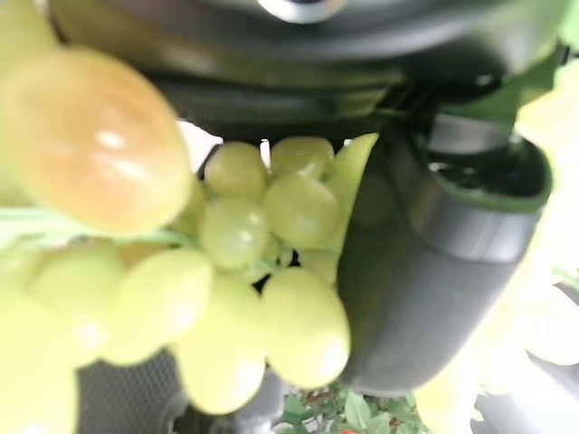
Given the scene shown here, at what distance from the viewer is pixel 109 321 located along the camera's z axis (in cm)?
6.0

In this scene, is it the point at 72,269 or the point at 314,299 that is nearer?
the point at 72,269

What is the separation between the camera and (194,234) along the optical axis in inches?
3.32

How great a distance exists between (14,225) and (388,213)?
0.09 m

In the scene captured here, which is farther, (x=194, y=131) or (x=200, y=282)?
(x=194, y=131)

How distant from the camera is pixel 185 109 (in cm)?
6.5

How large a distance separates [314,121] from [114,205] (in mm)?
55

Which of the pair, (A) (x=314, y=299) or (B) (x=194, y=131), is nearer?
(A) (x=314, y=299)

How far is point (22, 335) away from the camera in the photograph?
0.172ft

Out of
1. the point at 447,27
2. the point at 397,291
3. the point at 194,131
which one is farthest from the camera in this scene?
the point at 194,131

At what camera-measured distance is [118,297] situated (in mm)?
62

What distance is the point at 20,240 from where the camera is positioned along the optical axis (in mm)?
69

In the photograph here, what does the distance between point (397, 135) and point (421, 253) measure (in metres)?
0.03

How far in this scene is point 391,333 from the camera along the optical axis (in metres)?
0.07

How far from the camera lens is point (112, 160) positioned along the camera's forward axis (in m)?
0.06

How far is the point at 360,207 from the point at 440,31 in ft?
0.13

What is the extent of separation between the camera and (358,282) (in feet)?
0.25

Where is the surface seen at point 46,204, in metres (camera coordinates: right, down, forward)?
(-0.059, -0.005, 0.063)

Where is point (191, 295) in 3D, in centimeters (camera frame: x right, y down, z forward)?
(-2.7, 1.7, 6.6)

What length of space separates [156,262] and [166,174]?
2.1 centimetres

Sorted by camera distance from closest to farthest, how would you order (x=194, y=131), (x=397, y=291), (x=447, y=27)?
(x=447, y=27) → (x=397, y=291) → (x=194, y=131)

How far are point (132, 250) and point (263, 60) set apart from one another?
0.06 m

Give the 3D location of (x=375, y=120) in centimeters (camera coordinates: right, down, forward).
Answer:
(1.9, -2.8, 7.1)
